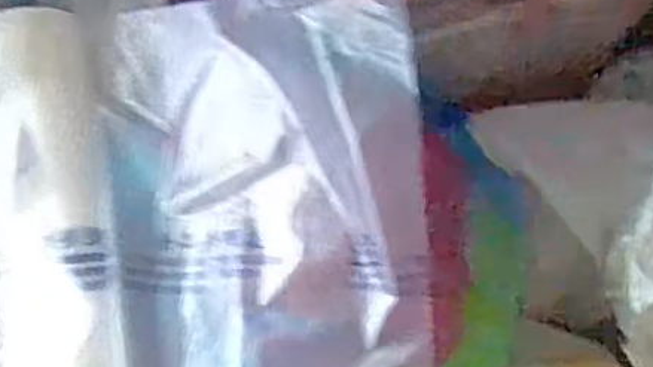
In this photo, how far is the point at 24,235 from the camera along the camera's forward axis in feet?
1.481

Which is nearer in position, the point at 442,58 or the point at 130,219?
the point at 130,219

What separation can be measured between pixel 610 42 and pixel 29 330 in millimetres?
473

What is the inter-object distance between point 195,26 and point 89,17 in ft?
0.261

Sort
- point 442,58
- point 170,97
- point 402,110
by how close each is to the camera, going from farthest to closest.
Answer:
point 442,58 → point 170,97 → point 402,110

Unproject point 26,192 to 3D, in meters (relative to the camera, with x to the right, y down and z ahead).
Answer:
(-0.168, 0.005, 0.453)

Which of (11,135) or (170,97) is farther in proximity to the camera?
(170,97)

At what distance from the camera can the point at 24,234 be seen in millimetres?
452

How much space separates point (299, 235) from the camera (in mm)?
468

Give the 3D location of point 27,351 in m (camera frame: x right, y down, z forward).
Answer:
(-0.165, 0.093, 0.447)

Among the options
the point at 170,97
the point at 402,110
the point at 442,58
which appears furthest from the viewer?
the point at 442,58

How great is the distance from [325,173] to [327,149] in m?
0.013

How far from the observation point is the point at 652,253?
0.550 meters

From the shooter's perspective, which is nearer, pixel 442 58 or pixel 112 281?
pixel 112 281

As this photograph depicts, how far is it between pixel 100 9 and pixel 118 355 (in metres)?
0.218

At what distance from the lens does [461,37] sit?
60.5 centimetres

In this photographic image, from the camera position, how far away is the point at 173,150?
49.4 centimetres

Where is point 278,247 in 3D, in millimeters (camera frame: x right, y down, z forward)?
(-27, 36, 468)

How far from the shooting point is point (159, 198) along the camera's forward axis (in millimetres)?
487

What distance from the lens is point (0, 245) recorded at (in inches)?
17.68

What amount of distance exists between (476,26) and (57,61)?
11.25 inches

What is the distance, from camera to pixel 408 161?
0.450m

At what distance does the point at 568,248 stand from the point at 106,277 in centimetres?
33.2
